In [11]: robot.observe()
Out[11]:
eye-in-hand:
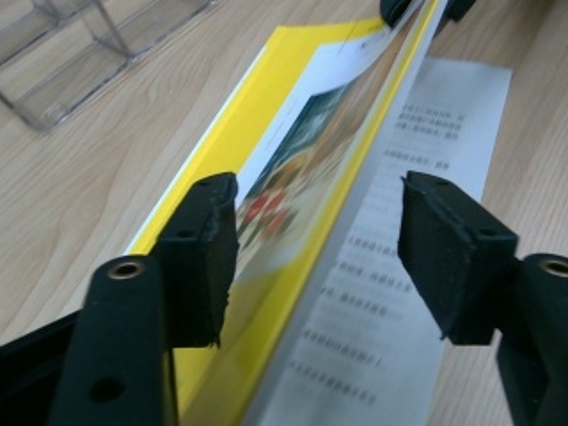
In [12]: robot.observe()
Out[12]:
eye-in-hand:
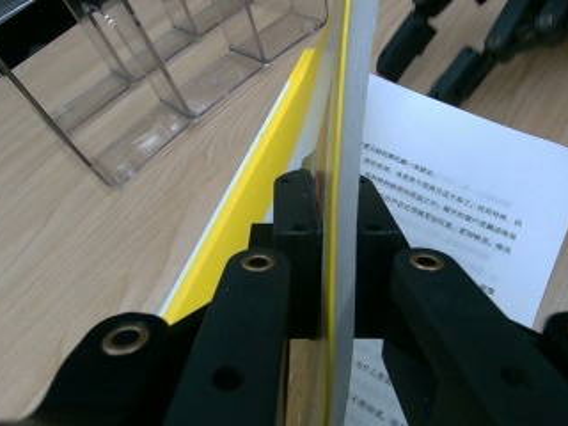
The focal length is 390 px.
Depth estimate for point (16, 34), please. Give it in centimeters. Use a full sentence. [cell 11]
Point (16, 34) is at a depth of 31.8 cm.

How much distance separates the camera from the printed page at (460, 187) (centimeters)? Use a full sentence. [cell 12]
The printed page at (460, 187) is at a depth of 17.0 cm.

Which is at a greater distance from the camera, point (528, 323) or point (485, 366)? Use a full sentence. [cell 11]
Measured from the camera, the farther of point (528, 323) and point (485, 366) is point (485, 366).

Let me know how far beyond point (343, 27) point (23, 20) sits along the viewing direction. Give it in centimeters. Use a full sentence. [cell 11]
Subtracting the depth of point (343, 27) from that of point (23, 20) gives 6.6 cm.

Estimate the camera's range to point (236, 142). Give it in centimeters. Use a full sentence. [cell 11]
The distance from the camera to point (236, 142) comes out to 22.4 cm.

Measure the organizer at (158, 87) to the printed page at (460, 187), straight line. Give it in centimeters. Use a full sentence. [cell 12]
Between the organizer at (158, 87) and the printed page at (460, 187), the distance is 23.4 cm.

